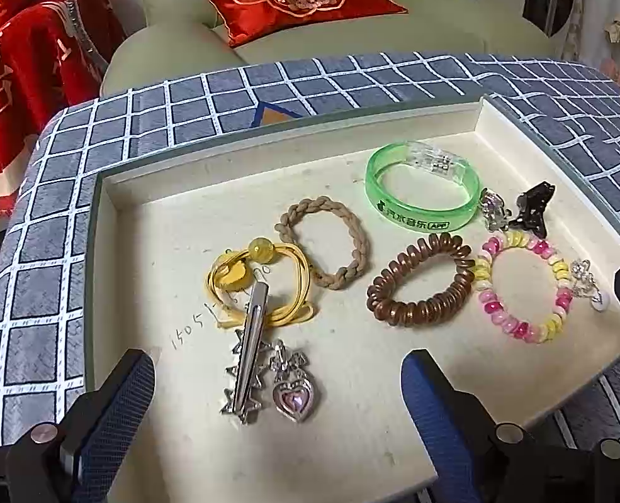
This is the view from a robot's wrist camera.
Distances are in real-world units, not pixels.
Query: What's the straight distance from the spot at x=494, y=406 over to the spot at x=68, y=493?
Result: 6.5 inches
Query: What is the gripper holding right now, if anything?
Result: Nothing
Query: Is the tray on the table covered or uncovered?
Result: The tray is uncovered.
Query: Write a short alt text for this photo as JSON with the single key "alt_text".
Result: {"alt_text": "Hair ties, bracelets and small accessories laid out in a shallow tray on a checked tablecloth"}
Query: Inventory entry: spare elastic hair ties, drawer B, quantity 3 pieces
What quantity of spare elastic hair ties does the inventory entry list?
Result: The entry lists 3 pieces.
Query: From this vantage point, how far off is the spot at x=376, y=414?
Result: 6.0 inches
